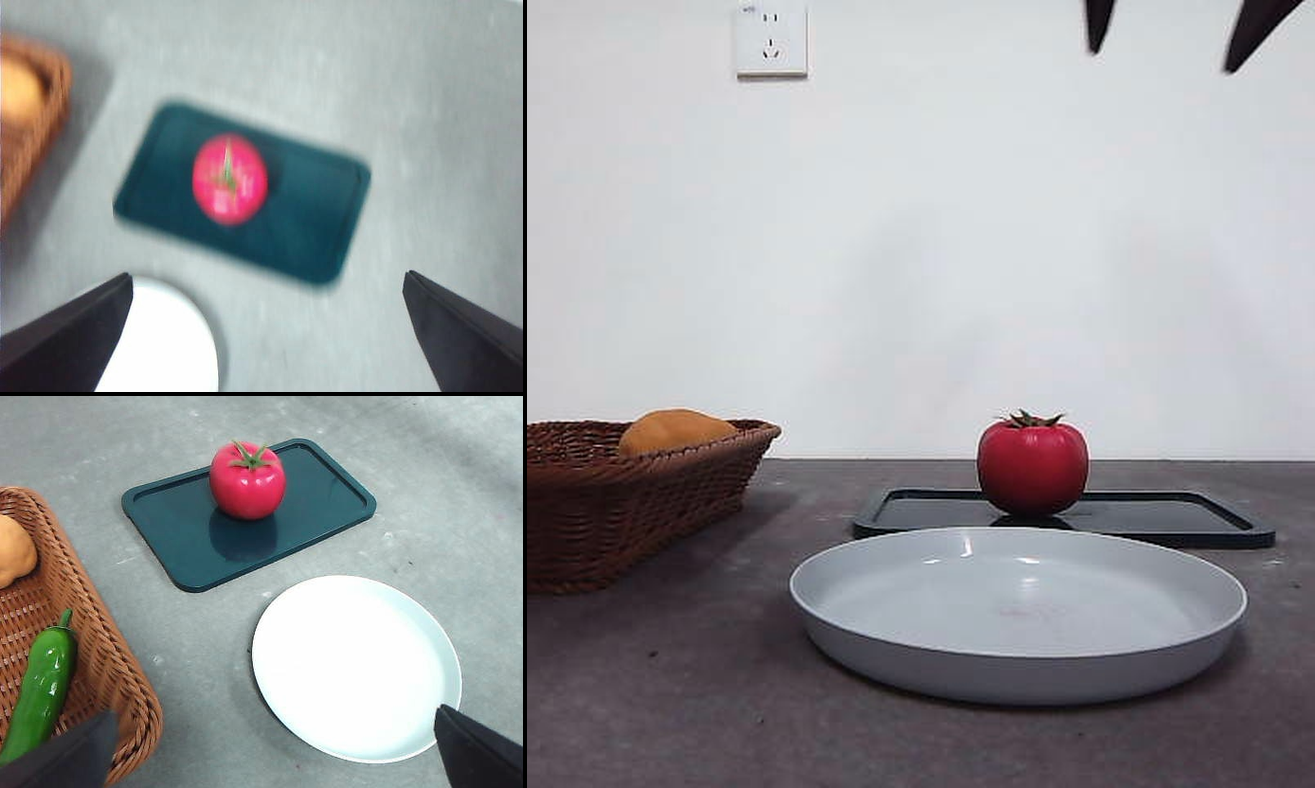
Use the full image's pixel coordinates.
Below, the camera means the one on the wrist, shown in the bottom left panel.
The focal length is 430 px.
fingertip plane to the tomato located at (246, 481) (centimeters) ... 35.1
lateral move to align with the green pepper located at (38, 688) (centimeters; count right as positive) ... -17.2
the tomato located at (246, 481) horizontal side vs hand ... left
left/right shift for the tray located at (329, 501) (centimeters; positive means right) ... 6.1
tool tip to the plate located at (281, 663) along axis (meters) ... 0.237
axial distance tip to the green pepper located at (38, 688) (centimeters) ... 16.6
